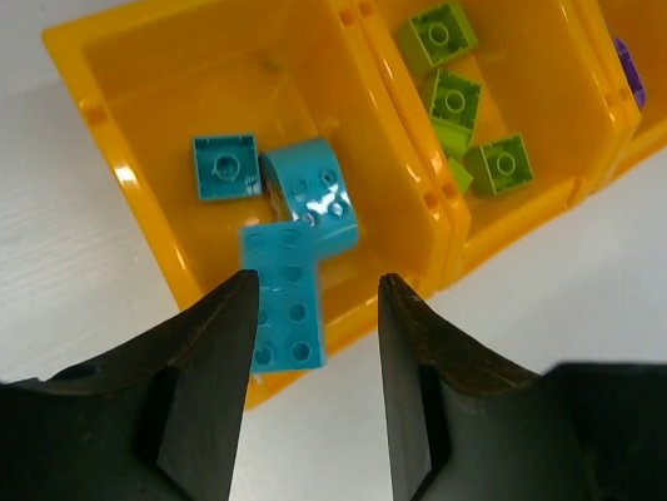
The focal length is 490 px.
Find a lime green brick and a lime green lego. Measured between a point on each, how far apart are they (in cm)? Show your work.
Lime green brick: at (451, 97), depth ≈ 29.0 cm
Lime green lego: at (436, 34), depth ≈ 28.9 cm
Offset in the image plane ≈ 3.8 cm
Depth offset = 29.0 - 28.9 = 0.1 cm
Distance = √(offset in the image plane² + depth offset²) = √(3.8² + 0.1²) = 3.8 cm
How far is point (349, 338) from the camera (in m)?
0.25
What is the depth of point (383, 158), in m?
0.23
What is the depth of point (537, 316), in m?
0.33
